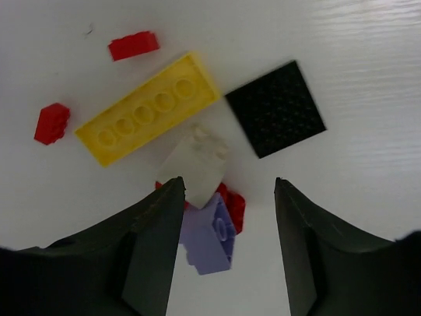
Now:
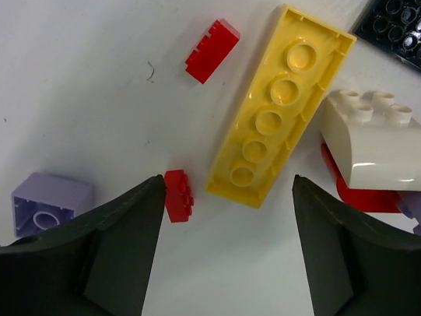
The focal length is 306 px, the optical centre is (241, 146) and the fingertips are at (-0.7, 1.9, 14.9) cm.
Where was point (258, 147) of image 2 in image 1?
[127, 125]
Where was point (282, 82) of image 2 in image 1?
[165, 94]
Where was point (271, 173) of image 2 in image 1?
[126, 149]
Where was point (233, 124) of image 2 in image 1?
[120, 100]
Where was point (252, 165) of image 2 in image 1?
[116, 135]
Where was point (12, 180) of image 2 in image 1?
out of view
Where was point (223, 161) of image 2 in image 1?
[99, 120]
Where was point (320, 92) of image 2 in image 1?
[185, 115]
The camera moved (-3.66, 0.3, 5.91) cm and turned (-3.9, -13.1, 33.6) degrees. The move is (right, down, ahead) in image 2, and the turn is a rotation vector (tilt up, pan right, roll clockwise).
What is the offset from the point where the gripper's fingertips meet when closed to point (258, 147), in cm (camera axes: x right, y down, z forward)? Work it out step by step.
Match in image 1: (127, 125)
Lens distortion: small
Corrected for the turn = (127, 125) rotated by (3.9, 13.1, -33.6) degrees = (199, 151)
Parallax in x = 199 − 258 = -59 px
Pixels from centre = 199 − 241 = -42 px
Depth = (focal length × move right − pixels from centre × move ahead) / parallax = (306 × (-3.66) − (-42) × 5.91) / (-59) = (-1119.96 − (-248.22)) / (-59) = -871.74 / (-59) = 14.8 cm
Right of the camera = (x − centre x) × depth / focal length = (258 − 241) × 14.8 / 306 = 0.8 cm
Down from the camera = (y − centre y) × depth / focal length = (147 − 146) × 14.8 / 306 = 0.0 cm
Offset = (right, down, depth) − fingertips = (0.8, 0.0, 14.8) − (-0.7, 1.9, 14.9) = (1.5, -1.9, -0.1) cm
Between the fingers? maybe
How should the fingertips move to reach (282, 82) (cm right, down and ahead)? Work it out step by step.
Match in image 1: (165, 94)
Lens distortion: small
Corrected for the turn = (165, 94) rotated by (3.9, 13.1, -33.6) degrees = (211, 106)
Parallax in x = 211 − 282 = -71 px
Pixels from centre = 211 − 241 = -30 px
Depth = (focal length × move right − pixels from centre × move ahead) / parallax = (306 × (-3.66) − (-30) × 5.91) / (-71) = (-1119.96 − (-177.3)) / (-71) = -942.66 / (-71) = 13.3 cm
Right of the camera = (x − centre x) × depth / focal length = (282 − 241) × 13.3 / 306 = 1.8 cm
Down from the camera = (y − centre y) × depth / focal length = (82 − 146) × 13.3 / 306 = -2.8 cm
Offset = (right, down, depth) − fingertips = (1.8, -2.8, 13.3) − (-0.7, 1.9, 14.9) = (2.5, -4.7, -1.6) cm
Between the fingers? no
